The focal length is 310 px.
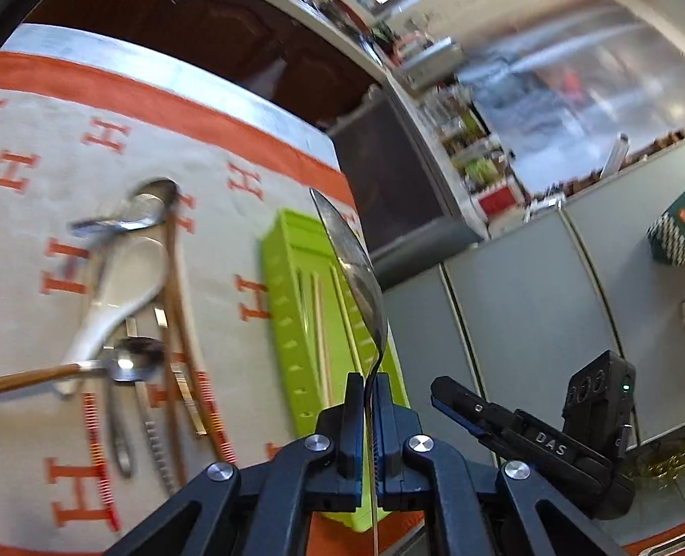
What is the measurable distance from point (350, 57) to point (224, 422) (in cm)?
106.1

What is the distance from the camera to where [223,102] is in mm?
376

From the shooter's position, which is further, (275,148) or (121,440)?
(275,148)

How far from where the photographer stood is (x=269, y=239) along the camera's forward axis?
12.10 inches

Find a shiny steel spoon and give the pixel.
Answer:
(358,271)

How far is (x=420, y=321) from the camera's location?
748 mm

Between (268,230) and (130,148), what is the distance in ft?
0.57

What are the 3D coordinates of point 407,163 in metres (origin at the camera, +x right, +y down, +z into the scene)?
(0.182, -0.332, 0.836)

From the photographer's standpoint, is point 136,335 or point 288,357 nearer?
point 136,335

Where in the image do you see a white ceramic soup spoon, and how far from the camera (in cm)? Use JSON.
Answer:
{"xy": [122, 296], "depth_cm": 18.7}

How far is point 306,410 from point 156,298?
0.15m

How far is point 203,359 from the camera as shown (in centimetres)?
21.8

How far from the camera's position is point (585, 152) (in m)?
0.73

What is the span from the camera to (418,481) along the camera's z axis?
0.06m

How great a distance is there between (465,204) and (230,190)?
0.69 meters

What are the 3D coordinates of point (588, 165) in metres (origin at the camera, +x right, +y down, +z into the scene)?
(0.778, -0.388, 0.715)

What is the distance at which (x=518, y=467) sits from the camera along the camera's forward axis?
5.8cm

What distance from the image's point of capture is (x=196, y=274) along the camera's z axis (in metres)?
0.25
